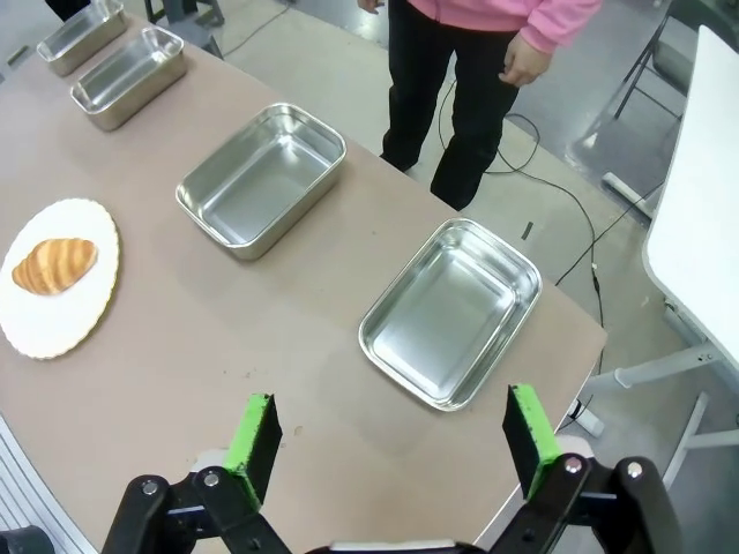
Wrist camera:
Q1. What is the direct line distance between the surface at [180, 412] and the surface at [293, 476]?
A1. 13.9 cm.

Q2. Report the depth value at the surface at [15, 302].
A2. 41.5 cm.

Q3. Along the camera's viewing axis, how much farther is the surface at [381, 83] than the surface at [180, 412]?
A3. 137.0 cm.

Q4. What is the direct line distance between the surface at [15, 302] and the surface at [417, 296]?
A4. 53.4 cm.

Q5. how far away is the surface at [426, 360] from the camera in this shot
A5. 43.6 cm.

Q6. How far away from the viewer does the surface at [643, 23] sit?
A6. 224.4 cm.

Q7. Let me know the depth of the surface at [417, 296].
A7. 45.7 cm.

